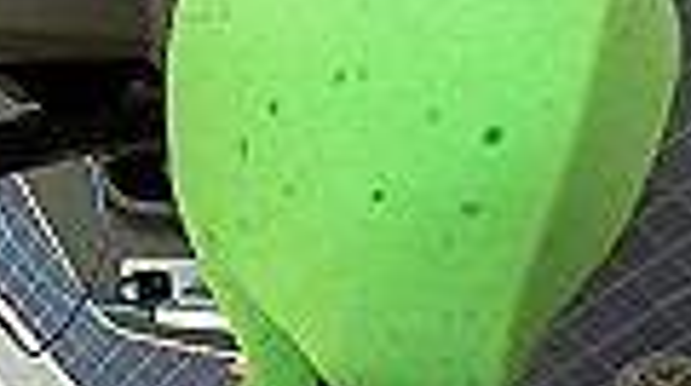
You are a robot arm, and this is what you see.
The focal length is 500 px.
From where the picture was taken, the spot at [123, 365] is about 0.91 m away.
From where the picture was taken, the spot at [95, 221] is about 0.47 m away.
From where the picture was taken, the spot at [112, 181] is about 0.43 m away.
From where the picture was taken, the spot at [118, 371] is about 0.92 m away.
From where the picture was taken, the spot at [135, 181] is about 0.45 m away.
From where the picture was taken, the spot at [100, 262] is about 0.48 m away.
